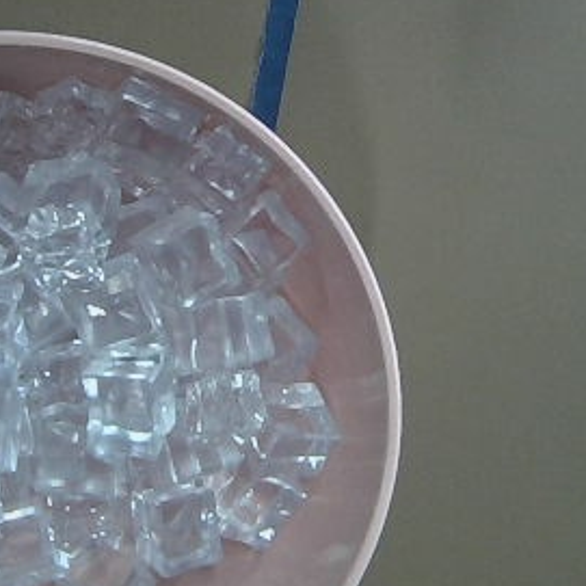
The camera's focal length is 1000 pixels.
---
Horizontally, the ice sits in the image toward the left.
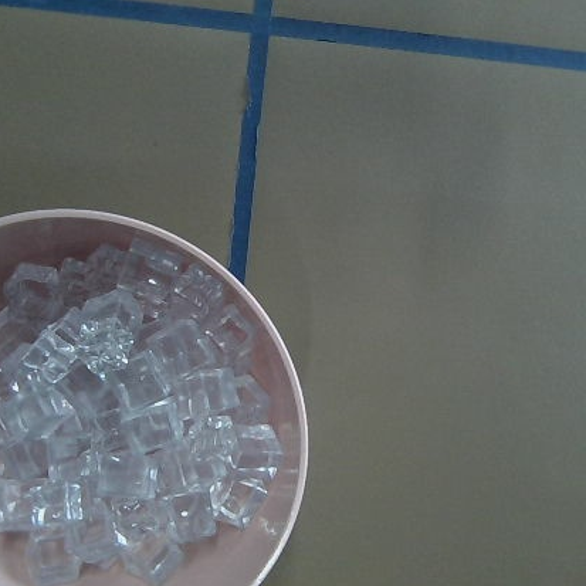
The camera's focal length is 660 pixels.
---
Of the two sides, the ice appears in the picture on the left.
